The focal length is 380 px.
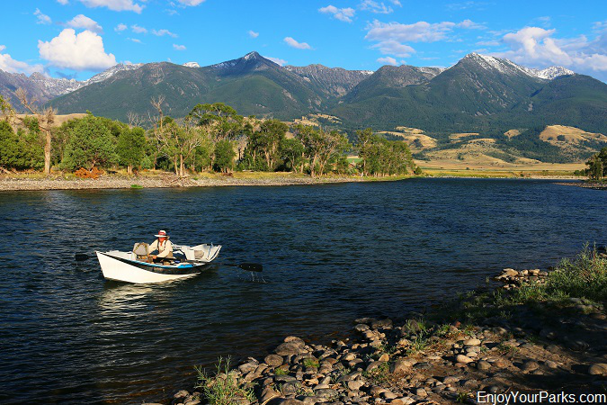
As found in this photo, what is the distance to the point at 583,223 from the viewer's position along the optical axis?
161 feet

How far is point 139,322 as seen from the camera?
17031 millimetres

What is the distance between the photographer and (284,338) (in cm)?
1535

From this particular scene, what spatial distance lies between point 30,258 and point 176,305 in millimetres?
15281

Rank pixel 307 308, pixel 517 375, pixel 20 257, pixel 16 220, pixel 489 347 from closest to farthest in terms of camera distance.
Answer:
pixel 517 375, pixel 489 347, pixel 307 308, pixel 20 257, pixel 16 220

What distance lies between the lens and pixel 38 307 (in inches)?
725

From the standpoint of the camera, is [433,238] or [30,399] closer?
[30,399]

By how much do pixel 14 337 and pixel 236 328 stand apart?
868cm

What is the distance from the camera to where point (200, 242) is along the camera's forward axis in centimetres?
3428

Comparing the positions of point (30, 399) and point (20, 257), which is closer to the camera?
point (30, 399)

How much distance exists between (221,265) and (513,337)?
62.5 feet

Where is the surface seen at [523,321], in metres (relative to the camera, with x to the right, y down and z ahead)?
(8.43, 4.56, 14.62)

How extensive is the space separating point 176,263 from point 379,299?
40.8ft

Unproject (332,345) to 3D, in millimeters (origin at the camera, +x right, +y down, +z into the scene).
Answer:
(1108, 5487, 14711)

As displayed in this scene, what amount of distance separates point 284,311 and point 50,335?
9846mm

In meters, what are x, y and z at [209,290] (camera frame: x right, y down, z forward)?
(-5.43, 5.04, 21.97)

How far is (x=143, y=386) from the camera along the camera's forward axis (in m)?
12.0

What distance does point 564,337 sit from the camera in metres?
12.7

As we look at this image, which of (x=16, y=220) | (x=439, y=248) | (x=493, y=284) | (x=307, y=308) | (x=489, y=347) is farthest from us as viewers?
(x=16, y=220)

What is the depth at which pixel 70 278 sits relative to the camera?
23094mm

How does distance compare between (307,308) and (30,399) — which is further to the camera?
(307,308)

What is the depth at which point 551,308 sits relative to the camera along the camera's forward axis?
15.2 m

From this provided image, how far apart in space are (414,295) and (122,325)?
14.6 metres
